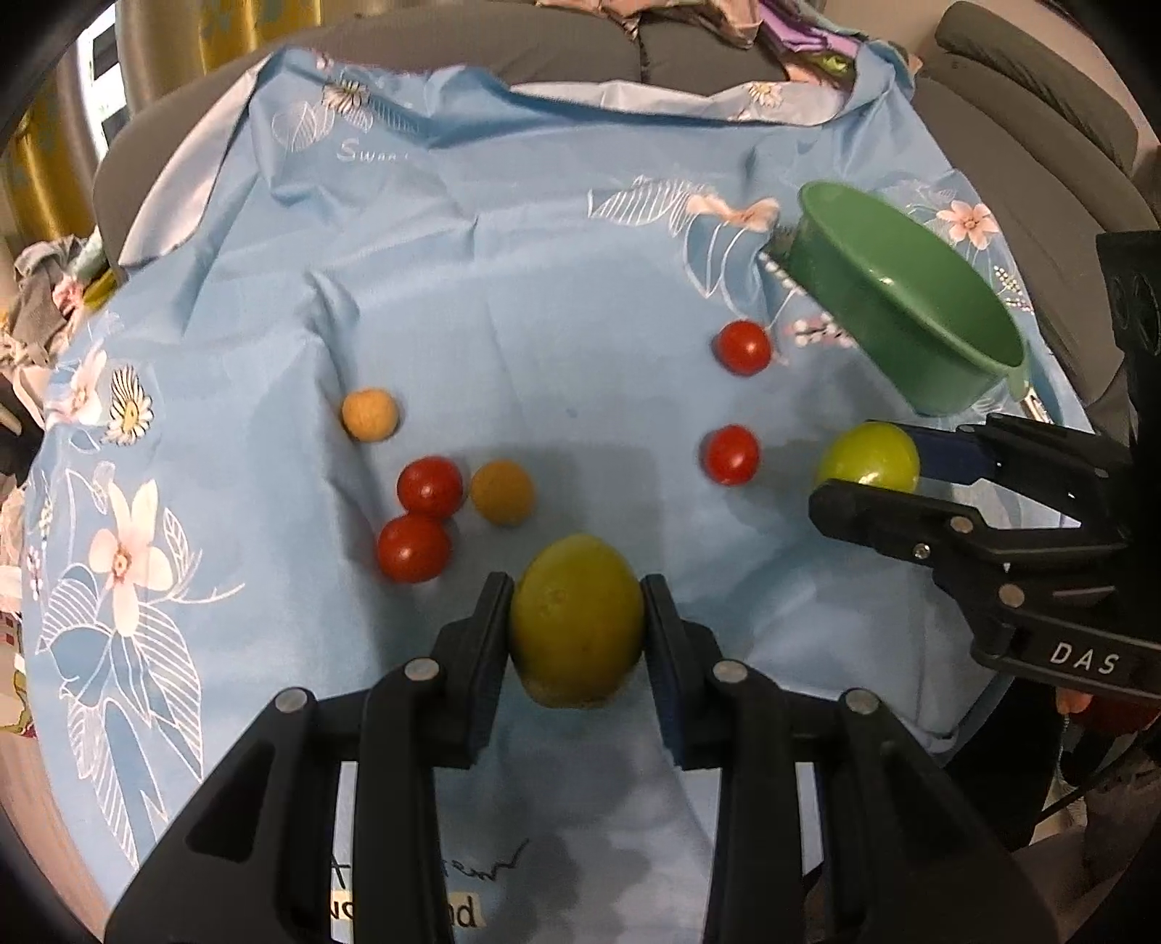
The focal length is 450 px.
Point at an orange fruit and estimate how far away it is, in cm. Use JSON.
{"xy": [503, 492], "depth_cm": 17.1}
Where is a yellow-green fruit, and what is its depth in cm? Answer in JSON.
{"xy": [577, 630], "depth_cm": 9.3}
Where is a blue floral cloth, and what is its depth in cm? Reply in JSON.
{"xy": [509, 255], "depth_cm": 26.5}
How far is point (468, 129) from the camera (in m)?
0.391
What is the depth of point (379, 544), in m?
0.154
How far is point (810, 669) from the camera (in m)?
0.146
